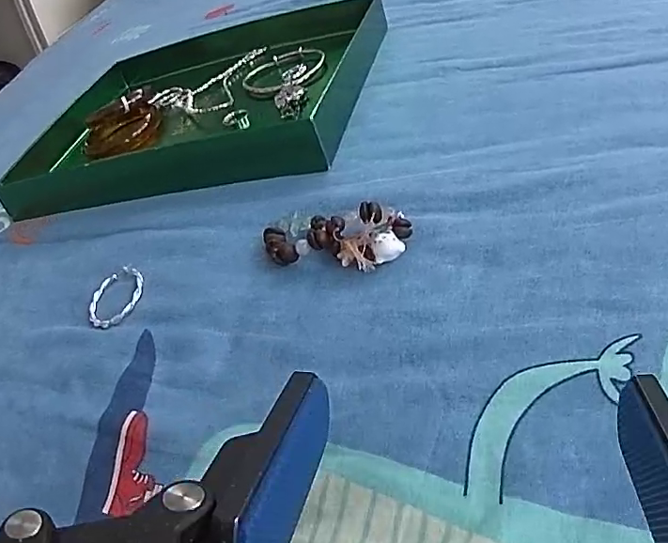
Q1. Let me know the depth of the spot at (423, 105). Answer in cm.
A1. Roughly 35.4 centimetres.

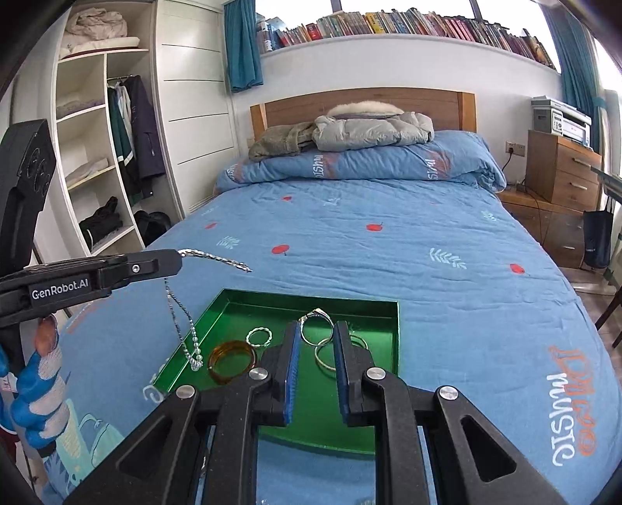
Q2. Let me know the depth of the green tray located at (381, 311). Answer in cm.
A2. Roughly 34.4 centimetres.

